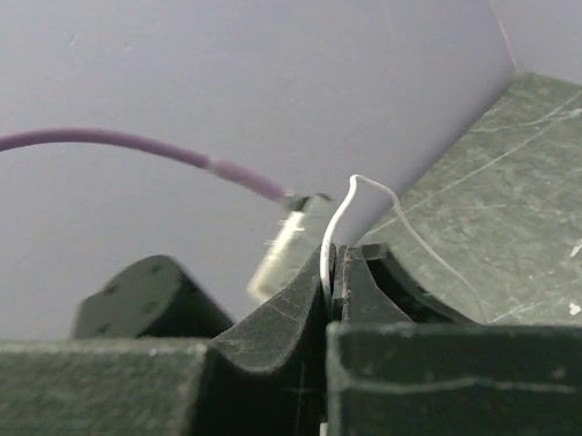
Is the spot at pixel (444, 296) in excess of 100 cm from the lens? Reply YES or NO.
NO
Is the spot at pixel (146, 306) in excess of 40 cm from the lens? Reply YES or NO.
NO
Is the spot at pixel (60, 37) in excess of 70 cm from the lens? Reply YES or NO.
NO
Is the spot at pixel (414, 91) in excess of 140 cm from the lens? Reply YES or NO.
NO
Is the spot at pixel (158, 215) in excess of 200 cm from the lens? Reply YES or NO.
NO
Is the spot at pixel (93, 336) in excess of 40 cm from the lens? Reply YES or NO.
NO
